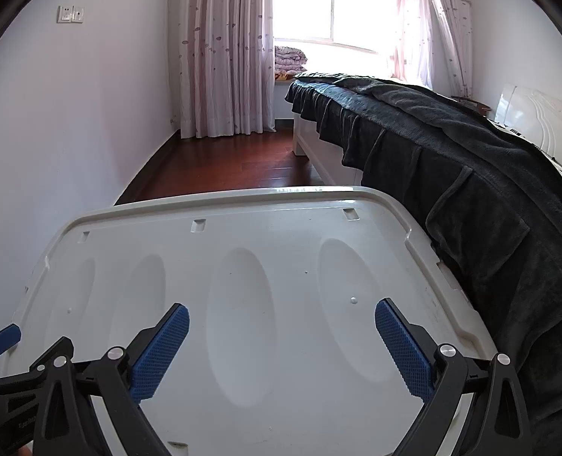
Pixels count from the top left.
Say the depth of the dark-covered bed at (x=449, y=137).
27.6 cm
Checking: how far is pixel (x=98, y=244) from my camera right now?
28.2 cm
what depth is the lid at (x=265, y=280) at
24.8 cm
How far do you reckon the dark-covered bed at (x=449, y=137) is from the lid at (x=265, y=280)?
35.3 cm
Of the two, pixel (x=303, y=176) and pixel (x=427, y=99), which is closest to the camera?
Pixel (x=427, y=99)
What's the distance from my viewpoint to pixel (x=88, y=233)?
30.2 cm
Depth comparison between pixel (x=121, y=80) and pixel (x=90, y=272): which is farther?
Pixel (x=121, y=80)
What's the z-distance of pixel (x=400, y=273) from the camera?
25.4 cm
